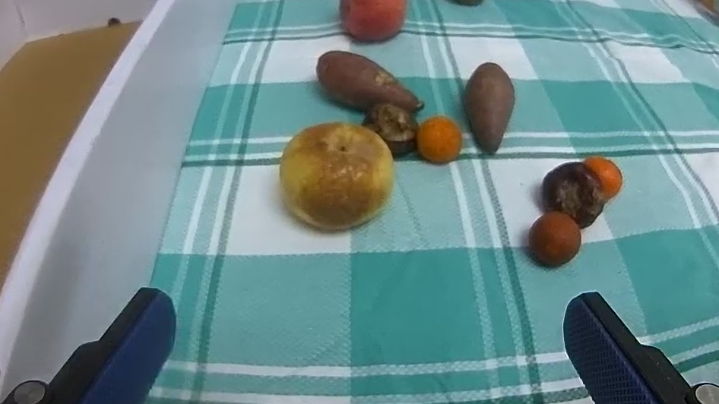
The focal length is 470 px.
[request] In the picture, is moving to the white box near (88, 248) from the centre a move away from or towards the right edge?
[reply] away from
[request] If I'm looking into the lens and want the big yellow fruit near (337, 169) moved next to the dark fruit near (569, 187), do I move it to my left or right?
[reply] left
[request] In a list sorted by decreasing x-coordinate, would an object exactly at the image centre come after or before the dark fruit near (569, 187)?
[reply] after
